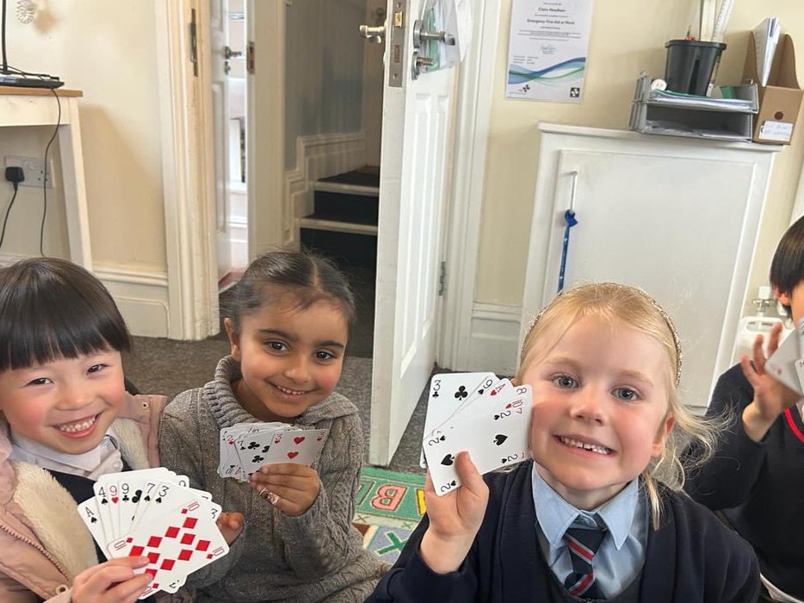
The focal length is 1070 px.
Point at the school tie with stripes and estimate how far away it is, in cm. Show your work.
Position in the image: (584, 560)
Opposite edges: (582, 525), (584, 596)
Size in the image = sqrt((584 - 582)**2 + (596 - 525)**2) = 71 px
Real size ~ 7.2 cm
Depth = focal length * real size / size in the image = 1070 * 7.2 / 71 = 108.5 cm
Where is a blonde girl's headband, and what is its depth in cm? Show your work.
Position in the image: (664, 319)
Opposite edges: (542, 308), (680, 339)
Size in the image = sqrt((680 - 542)**2 + (339 - 308)**2) = 141 px
Real size ~ 15.0 cm
Depth = focal length * real size / size in the image = 1070 * 15.0 / 141 = 113.8 cm
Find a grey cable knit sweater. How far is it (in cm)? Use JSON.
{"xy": [275, 546], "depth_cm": 131.6}
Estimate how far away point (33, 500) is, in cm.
108.1
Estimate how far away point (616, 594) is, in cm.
107.8
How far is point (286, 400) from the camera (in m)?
1.273
